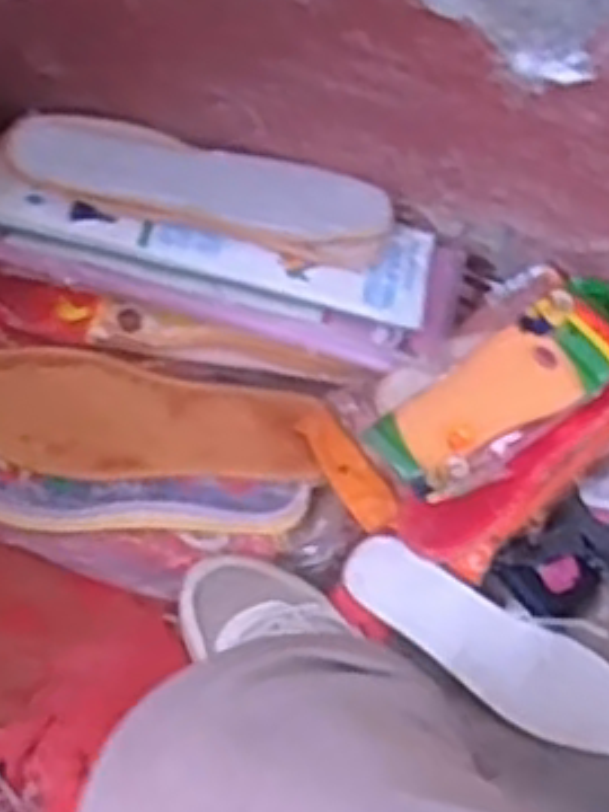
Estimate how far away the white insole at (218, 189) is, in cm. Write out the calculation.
Endpoints: (0, 142), (386, 241)
True size ≈ 25.5 cm
Size in the image = sqrt((386 - 0)^2 + (241 - 142)^2) = 398 px
Focal length ≈ 1310 px
Depth = focal length * true size / size in the image = 1310 * 25.5 / 398 = 83.9 cm
